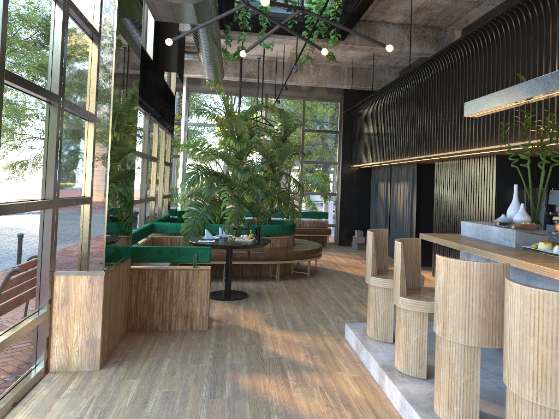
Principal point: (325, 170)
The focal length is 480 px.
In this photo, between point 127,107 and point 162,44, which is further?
point 162,44

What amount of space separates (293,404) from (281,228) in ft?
15.8

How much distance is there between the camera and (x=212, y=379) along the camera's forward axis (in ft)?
12.2

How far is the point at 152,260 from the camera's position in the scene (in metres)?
4.91

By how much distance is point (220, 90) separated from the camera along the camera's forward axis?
28.8ft

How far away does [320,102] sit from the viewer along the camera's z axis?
41.4 feet

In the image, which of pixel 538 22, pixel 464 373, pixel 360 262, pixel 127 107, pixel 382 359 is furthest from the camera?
pixel 360 262

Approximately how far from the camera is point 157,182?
25.5ft

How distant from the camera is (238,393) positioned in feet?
11.5

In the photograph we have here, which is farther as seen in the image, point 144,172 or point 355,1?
point 144,172

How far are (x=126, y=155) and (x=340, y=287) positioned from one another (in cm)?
395

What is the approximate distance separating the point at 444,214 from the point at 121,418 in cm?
608

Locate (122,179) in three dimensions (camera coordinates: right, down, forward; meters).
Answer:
(-1.83, 0.08, 4.34)

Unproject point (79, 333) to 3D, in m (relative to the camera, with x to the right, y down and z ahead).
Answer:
(-1.94, 1.28, 3.82)

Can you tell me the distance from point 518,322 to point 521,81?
3.68 m

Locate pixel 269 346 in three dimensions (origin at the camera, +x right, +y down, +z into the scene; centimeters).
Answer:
(-53, 165, 455)

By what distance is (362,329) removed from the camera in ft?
15.4

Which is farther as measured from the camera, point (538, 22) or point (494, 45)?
point (494, 45)

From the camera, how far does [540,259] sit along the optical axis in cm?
346

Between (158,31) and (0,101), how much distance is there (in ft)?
17.1

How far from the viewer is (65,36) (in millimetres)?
3850

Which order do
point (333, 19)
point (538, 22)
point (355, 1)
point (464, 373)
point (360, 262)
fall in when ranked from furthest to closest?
point (360, 262) → point (333, 19) → point (355, 1) → point (538, 22) → point (464, 373)

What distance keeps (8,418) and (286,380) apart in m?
1.84
